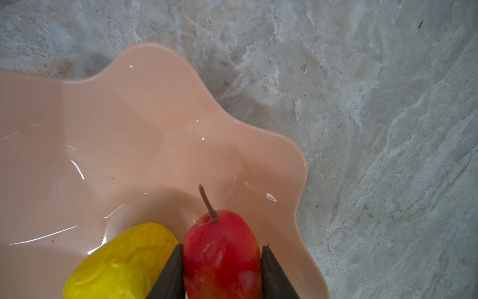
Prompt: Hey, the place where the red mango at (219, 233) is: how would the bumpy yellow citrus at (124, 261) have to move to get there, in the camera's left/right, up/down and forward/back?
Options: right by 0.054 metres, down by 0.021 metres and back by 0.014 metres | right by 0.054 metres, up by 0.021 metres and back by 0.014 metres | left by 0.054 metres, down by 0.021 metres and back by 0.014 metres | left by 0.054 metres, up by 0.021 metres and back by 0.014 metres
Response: right by 0.054 metres, up by 0.021 metres and back by 0.014 metres

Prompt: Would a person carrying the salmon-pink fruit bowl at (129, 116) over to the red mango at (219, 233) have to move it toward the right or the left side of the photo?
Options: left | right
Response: right

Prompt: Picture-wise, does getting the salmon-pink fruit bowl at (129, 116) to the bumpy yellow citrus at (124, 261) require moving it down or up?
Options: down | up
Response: down

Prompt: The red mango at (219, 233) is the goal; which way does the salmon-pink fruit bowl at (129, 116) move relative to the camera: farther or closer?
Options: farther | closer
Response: closer

